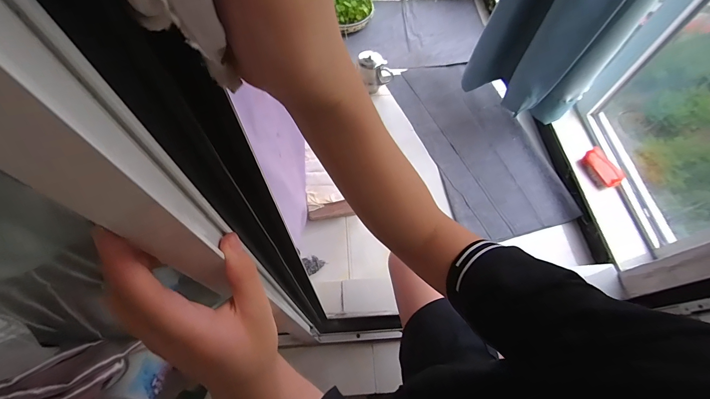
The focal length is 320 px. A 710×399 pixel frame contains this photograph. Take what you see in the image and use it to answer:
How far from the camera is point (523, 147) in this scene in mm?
1127

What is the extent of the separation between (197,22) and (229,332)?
15.9 cm

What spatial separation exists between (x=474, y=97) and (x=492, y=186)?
0.393 meters

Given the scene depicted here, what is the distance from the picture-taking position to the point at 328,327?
0.819 metres

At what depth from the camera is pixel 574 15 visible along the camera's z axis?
2.375 ft

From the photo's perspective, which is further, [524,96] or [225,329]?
[524,96]

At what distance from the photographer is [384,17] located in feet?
4.705

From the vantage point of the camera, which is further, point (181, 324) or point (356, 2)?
point (356, 2)

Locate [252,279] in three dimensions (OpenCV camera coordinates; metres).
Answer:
(-0.065, 0.051, 0.204)

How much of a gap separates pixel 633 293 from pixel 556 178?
38.6 centimetres

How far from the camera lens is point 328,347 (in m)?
0.809

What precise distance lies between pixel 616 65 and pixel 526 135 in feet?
1.128

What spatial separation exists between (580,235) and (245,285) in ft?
3.534

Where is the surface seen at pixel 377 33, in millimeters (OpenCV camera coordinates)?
(101, -733, 1415)

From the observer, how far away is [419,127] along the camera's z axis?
120.6cm

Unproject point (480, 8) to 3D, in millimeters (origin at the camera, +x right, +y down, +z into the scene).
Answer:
(542, -826, 1385)

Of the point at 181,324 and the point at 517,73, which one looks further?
the point at 517,73

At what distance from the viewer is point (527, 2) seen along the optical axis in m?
0.807

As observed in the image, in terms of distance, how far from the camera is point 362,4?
1344 mm

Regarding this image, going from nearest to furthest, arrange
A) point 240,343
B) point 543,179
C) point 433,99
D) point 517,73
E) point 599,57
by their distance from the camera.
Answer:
point 240,343
point 599,57
point 517,73
point 543,179
point 433,99

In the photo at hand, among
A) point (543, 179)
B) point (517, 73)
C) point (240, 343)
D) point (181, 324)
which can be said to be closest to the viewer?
point (181, 324)

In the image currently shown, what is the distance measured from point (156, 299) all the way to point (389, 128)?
118.9cm

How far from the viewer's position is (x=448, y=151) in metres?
1.142
